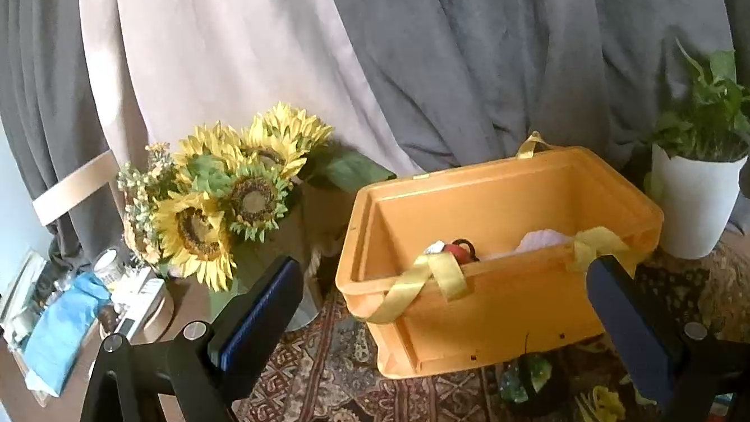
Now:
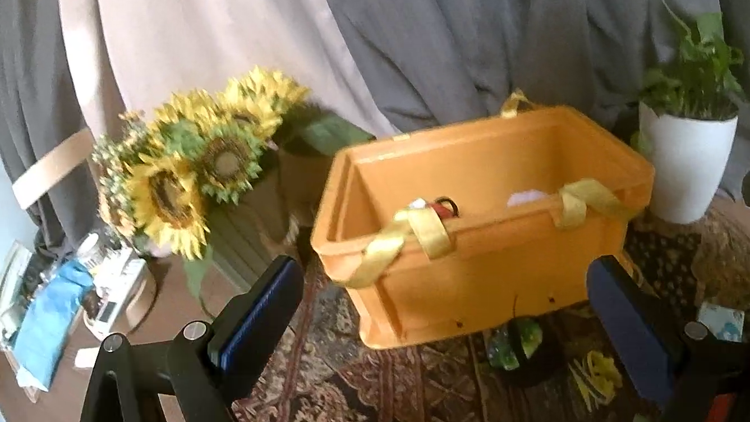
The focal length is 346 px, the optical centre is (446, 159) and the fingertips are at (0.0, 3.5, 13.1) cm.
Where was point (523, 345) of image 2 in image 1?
[532, 380]
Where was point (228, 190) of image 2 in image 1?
[255, 229]
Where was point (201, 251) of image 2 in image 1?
[227, 284]
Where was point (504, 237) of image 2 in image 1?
[518, 280]
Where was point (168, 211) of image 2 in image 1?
[195, 244]
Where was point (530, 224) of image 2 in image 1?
[542, 268]
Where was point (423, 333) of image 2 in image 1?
[438, 365]
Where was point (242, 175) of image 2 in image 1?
[268, 215]
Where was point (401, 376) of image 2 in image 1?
[415, 405]
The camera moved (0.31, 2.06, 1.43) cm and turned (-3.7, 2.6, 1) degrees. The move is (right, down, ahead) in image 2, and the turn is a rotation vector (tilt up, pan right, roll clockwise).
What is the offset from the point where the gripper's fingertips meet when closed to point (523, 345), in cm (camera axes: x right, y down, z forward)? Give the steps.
Match in image 1: (532, 380)
Lens distortion: too large to triangulate
Depth: about 23.5 cm
Right of the camera: about 6.0 cm
Down from the camera: about 14.4 cm
From the fingertips = (right, down, depth) - fingertips = (6.0, 14.4, 23.5) - (0.0, 3.5, 13.1) = (6.0, 10.9, 10.4) cm
Between the fingers? no
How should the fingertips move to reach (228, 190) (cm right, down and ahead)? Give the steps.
Match in image 1: (255, 229)
Lens distortion: too large to triangulate
Depth: about 23.8 cm
Right of the camera: about -17.5 cm
Down from the camera: about 2.5 cm
From the fingertips = (right, down, depth) - fingertips = (-17.5, 2.5, 23.8) - (0.0, 3.5, 13.1) = (-17.5, -1.0, 10.7) cm
Between the fingers? no
